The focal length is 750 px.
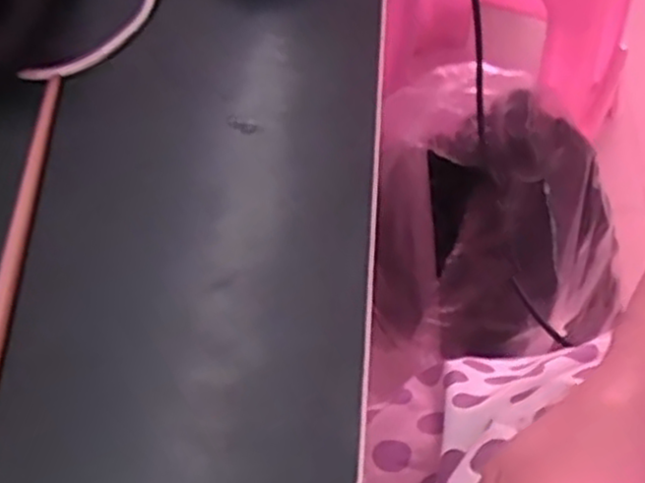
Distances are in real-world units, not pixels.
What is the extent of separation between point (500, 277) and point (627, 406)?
753 mm

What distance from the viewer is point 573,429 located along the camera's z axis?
0.22 metres

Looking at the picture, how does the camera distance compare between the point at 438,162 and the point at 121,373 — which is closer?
the point at 121,373

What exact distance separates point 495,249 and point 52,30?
2.323 ft

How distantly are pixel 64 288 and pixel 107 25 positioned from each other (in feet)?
0.52

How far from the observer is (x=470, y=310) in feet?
3.09

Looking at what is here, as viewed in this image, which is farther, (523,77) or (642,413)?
(523,77)

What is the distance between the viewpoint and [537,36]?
1.12 meters

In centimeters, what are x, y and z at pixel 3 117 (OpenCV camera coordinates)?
(-14.6, -5.6, 36.1)

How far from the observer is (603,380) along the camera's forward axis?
0.23 meters

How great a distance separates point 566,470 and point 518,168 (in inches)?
33.16

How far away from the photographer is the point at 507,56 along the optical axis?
1.10 m

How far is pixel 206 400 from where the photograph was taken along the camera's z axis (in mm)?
533

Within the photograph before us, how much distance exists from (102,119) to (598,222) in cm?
73.2

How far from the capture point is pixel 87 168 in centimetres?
45.1

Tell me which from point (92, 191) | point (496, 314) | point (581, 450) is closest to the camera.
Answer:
point (581, 450)

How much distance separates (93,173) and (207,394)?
177mm

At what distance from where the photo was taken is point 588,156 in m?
1.01

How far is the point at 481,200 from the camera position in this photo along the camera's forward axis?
3.312ft

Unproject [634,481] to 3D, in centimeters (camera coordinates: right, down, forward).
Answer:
(9.2, 7.1, 21.3)

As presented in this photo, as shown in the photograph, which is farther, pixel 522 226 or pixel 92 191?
pixel 522 226

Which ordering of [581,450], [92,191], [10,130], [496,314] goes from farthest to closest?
[496,314] → [92,191] → [10,130] → [581,450]

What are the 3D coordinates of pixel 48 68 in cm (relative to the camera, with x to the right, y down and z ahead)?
(-12.5, -7.9, 36.0)
